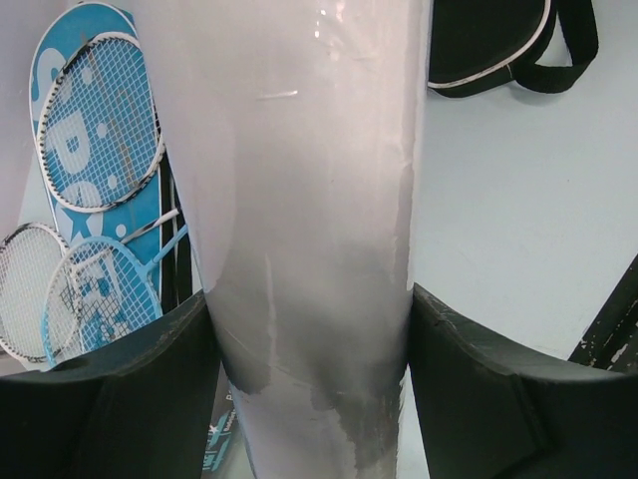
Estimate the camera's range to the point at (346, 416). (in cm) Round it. 13 centimeters
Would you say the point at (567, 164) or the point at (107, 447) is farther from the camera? the point at (567, 164)
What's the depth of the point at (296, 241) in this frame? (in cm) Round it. 9 centimeters
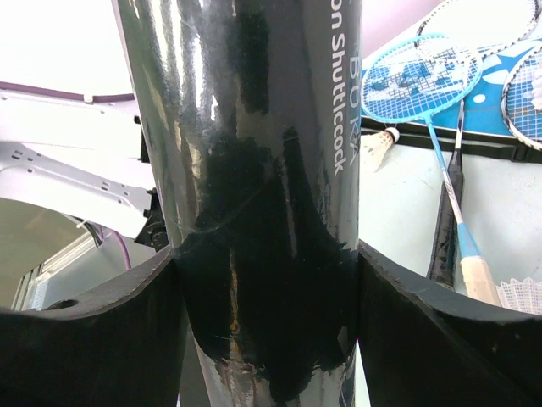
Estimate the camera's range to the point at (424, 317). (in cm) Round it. 7 centimeters
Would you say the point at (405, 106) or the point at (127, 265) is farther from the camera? the point at (127, 265)
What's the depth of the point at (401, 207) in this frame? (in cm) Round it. 46 centimeters
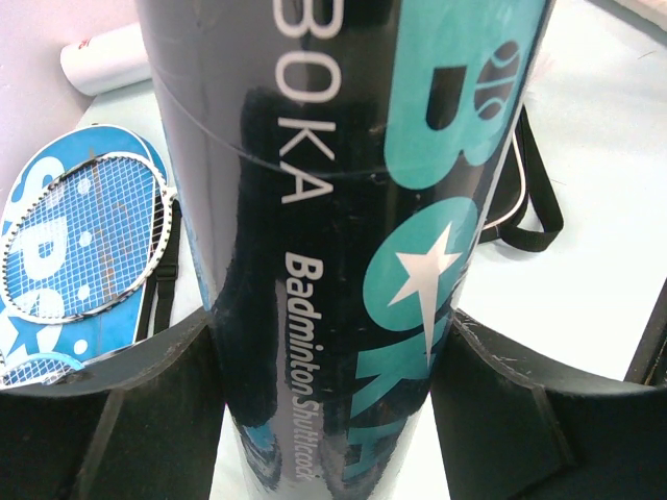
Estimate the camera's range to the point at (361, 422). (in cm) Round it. 10 centimeters
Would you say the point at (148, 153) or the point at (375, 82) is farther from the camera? the point at (148, 153)
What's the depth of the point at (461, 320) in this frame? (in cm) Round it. 11 centimeters
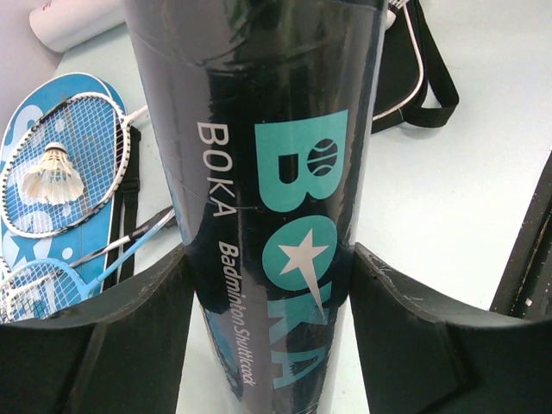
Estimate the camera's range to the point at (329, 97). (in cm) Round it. 8 centimeters
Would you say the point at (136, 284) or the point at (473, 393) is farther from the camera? the point at (136, 284)
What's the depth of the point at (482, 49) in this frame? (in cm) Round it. 33 centimeters
